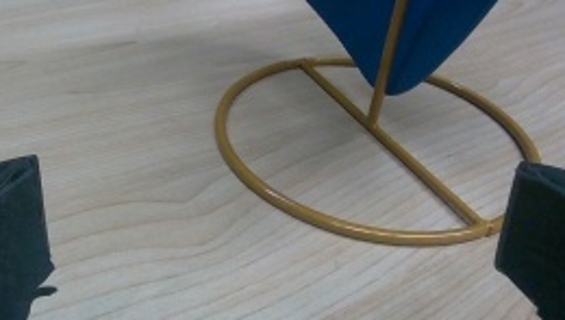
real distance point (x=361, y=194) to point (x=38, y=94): 18cm.
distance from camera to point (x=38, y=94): 25cm.
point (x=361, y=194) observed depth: 21cm.
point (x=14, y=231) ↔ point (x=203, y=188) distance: 13cm.
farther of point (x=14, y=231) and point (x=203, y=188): Point (x=203, y=188).
